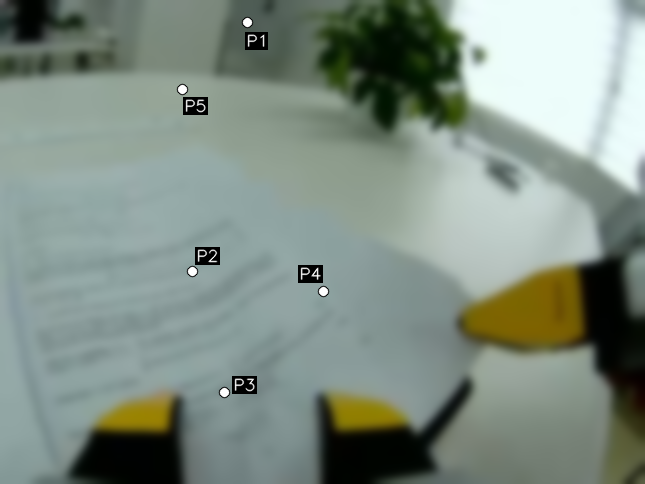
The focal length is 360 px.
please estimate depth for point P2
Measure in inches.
7.4 in
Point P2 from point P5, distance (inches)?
26.4 in
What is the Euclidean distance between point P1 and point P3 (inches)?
142.1 in
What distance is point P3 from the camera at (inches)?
5.1 in
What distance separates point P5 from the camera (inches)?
27.6 in
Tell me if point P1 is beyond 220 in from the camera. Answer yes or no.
No
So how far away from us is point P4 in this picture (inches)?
8.1 in
